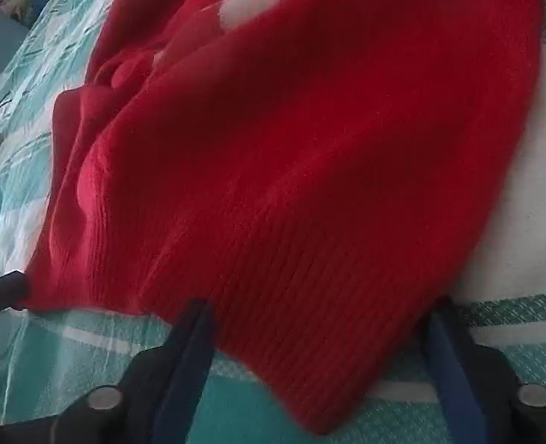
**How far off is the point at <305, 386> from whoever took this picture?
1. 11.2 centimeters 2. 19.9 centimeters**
1

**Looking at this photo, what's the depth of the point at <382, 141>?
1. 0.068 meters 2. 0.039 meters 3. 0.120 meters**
3

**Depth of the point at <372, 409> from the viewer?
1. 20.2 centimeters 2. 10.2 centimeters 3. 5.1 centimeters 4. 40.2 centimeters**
2

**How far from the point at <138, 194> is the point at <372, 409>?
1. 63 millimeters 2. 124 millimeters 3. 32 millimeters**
2

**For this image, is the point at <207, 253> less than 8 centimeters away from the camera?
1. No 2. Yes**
1

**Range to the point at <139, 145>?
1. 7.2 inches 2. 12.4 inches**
1

